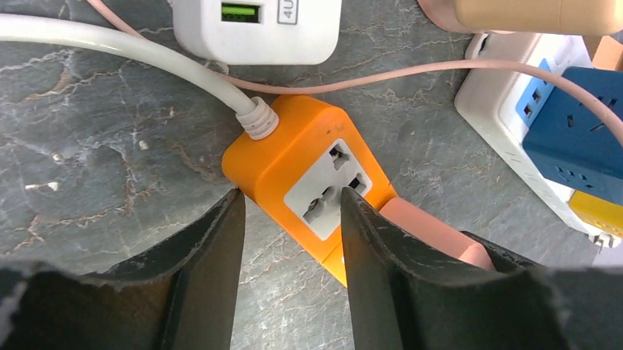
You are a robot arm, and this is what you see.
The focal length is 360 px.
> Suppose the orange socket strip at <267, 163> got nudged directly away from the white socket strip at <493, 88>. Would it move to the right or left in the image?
Left.
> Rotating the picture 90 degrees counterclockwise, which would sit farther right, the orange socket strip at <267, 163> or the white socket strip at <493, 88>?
The orange socket strip.
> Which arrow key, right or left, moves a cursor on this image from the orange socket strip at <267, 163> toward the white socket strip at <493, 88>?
Right.
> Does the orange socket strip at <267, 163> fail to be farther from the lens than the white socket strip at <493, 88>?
Yes.
